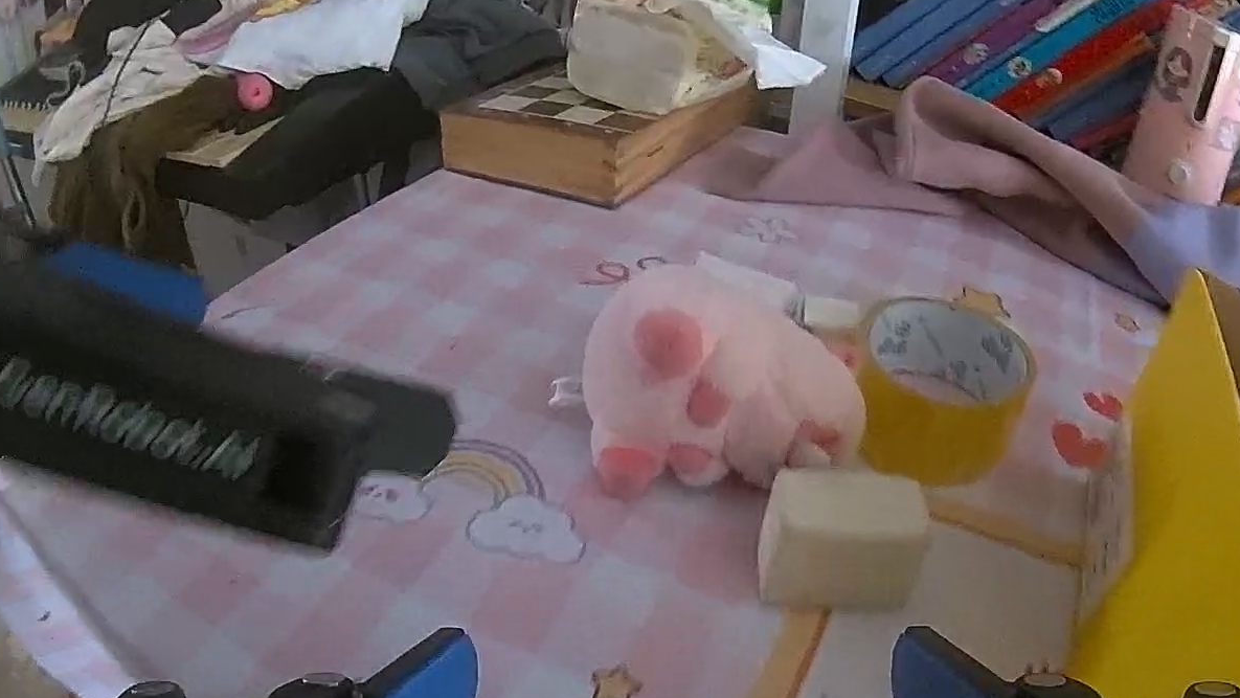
Q1. Give me the width of the pink plush toy, please. Round it.
A1. Maybe 7 cm.

Q2. Can you tell how far the pink plush toy is from the camera? Round it.
A2. It's 27 cm away.

Q3. How long do you think the pink plush toy is? Round it.
A3. Somewhere around 10 cm.

